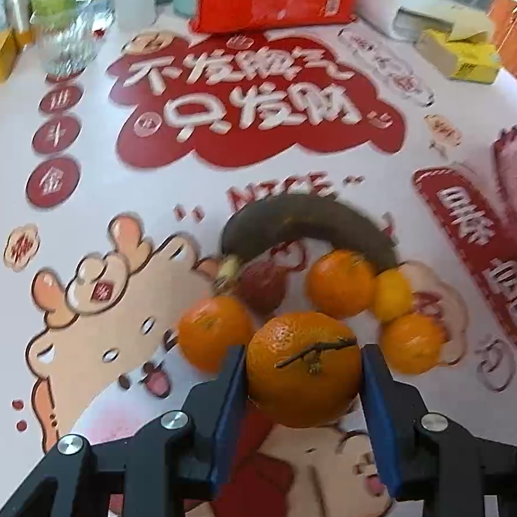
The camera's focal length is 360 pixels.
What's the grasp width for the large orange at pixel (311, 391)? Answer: 3.4 cm
